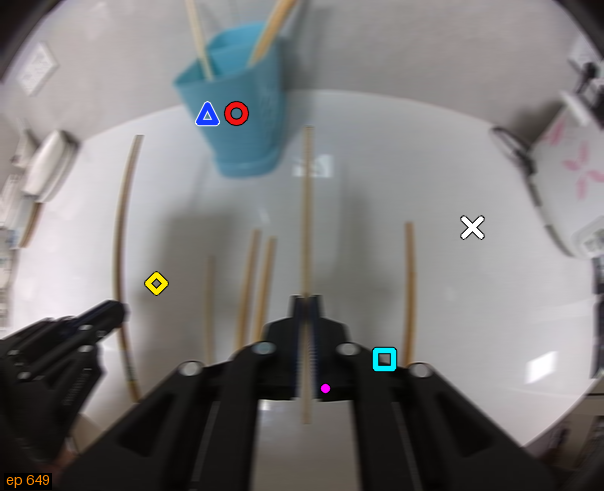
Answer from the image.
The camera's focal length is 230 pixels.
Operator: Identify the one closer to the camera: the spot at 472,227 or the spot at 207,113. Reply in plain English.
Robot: From the camera's viewpoint, the closer of the spot at 472,227 and the spot at 207,113 is the spot at 207,113.
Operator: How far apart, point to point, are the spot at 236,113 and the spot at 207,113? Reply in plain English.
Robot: Going straight from the spot at 236,113 to the spot at 207,113 covers 2.8cm.
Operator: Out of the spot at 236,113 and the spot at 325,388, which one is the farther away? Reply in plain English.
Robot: Of the two, the spot at 236,113 and the spot at 325,388, the farther is the spot at 236,113.
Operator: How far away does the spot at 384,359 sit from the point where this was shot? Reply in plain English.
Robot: The spot at 384,359 appears at a camera distance of 19.0cm.
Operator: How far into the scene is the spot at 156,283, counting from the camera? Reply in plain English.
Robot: The estimated depth of the spot at 156,283 from the camera is 21.8cm.
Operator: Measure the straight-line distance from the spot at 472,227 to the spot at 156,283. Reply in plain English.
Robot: Taking depth into account, the spot at 472,227 and the spot at 156,283 are 37.5cm apart.
